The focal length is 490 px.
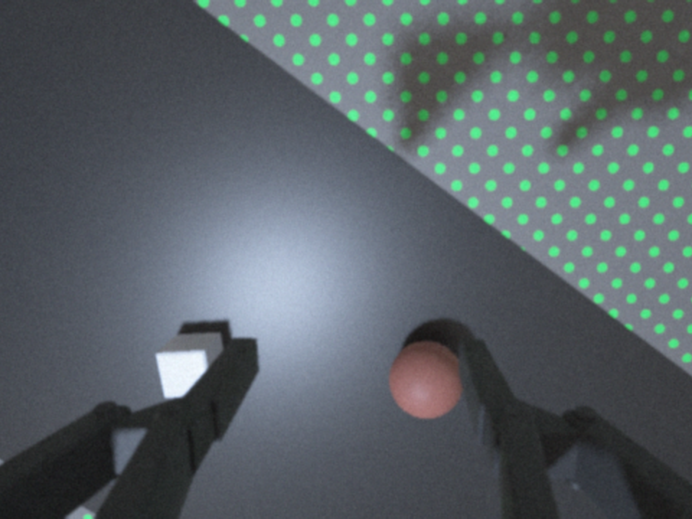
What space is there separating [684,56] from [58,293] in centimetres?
37.8

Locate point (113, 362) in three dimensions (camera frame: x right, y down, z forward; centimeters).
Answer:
(-14.5, 6.5, 32.4)

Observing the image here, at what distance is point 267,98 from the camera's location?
272 mm

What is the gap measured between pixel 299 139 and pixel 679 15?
20.7 centimetres

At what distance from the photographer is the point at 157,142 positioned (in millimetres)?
284

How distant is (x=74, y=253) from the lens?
1.009ft

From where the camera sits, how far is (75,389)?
0.332 metres

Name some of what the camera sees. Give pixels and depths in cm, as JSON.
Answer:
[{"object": "cube", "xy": [186, 361], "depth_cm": 28.7}, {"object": "ball", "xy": [426, 379], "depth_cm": 26.1}]

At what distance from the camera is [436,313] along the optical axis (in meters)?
0.293

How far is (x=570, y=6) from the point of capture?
0.797ft

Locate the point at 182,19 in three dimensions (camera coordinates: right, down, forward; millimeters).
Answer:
(-85, -125, 266)

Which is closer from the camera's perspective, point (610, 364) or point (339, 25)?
point (339, 25)

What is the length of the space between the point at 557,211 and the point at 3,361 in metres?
0.352

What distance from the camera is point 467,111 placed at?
0.859 ft

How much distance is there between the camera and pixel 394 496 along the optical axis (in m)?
0.330

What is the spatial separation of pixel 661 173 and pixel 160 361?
0.298m
